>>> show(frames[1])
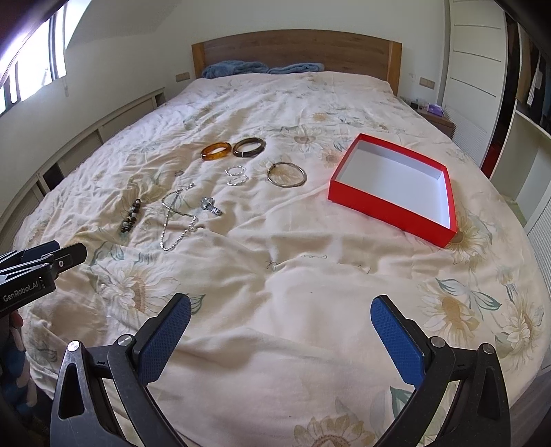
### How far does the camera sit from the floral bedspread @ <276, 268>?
roughly 9.7 inches

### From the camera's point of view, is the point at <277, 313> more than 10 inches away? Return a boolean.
false

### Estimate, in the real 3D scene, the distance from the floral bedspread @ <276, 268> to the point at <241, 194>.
roughly 6.1 inches

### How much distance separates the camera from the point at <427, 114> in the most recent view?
roughly 47.7 inches

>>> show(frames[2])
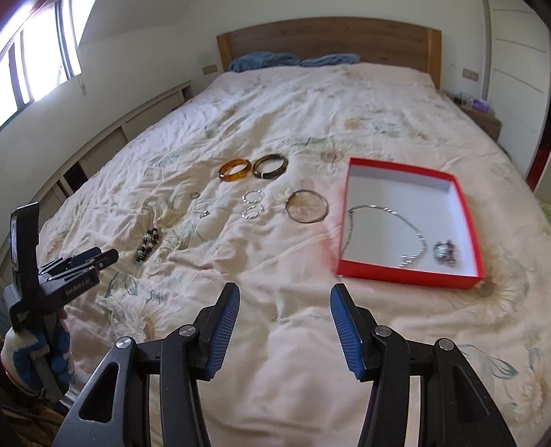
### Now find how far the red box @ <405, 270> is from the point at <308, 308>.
roughly 4.8 inches

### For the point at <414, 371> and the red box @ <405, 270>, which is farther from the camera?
the red box @ <405, 270>

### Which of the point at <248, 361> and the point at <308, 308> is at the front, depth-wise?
the point at <248, 361>

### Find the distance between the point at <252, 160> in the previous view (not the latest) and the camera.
roughly 16.5 inches

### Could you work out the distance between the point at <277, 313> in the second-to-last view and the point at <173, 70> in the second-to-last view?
roughly 96.6 inches

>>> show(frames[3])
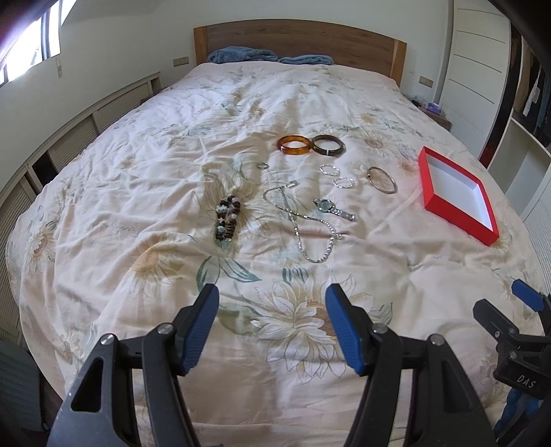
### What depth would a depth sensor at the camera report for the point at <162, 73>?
roughly 58.4 inches

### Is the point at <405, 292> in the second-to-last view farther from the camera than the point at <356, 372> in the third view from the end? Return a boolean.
true

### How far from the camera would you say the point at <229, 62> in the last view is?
roughly 44.0 inches

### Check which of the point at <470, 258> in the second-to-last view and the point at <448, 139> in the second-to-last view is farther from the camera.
the point at <448, 139> in the second-to-last view

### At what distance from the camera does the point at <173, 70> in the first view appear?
roughly 58.4 inches

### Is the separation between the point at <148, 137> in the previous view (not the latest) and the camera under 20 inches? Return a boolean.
false

